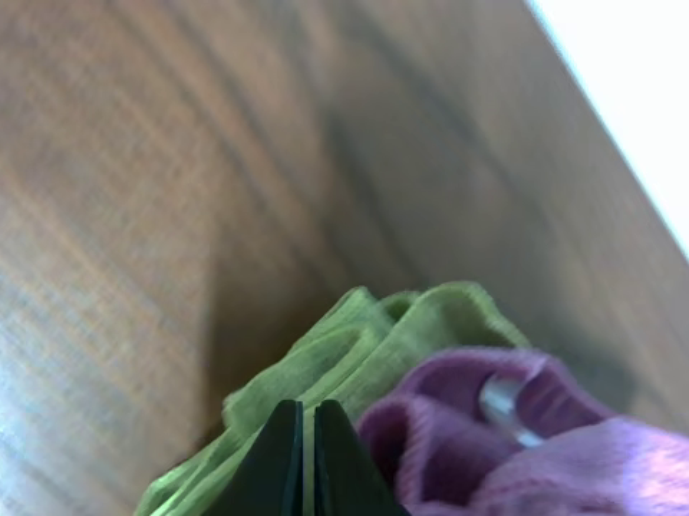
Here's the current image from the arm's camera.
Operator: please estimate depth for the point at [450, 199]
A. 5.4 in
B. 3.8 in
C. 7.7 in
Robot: C
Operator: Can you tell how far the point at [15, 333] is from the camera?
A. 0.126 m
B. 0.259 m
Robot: A
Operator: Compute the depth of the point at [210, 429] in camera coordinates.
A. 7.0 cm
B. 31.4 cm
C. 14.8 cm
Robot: C
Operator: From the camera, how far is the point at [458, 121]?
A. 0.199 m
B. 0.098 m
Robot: A
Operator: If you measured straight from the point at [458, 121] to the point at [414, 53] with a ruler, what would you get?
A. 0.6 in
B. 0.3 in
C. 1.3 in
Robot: C
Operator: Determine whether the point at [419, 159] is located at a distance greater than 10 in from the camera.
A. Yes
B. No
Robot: B
